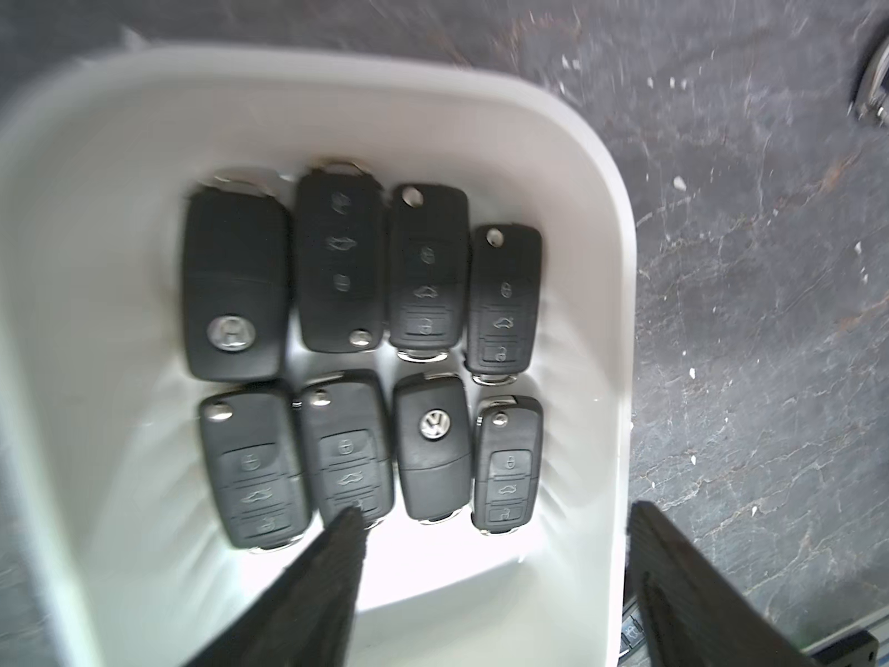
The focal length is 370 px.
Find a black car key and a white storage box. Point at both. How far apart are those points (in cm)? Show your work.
Black car key: at (248, 427), depth ≈ 13.7 cm
White storage box: at (99, 149), depth ≈ 8.8 cm
Offset across the image ≈ 7.5 cm
Depth offset = 13.7 − 8.8 = 4.9 cm
Total distance = √(offset across the image² + depth offset²) = √(7.5² + 4.9²) = 9.0 cm
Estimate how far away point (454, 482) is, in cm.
16.9
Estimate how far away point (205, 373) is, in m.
0.130
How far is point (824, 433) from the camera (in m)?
0.279
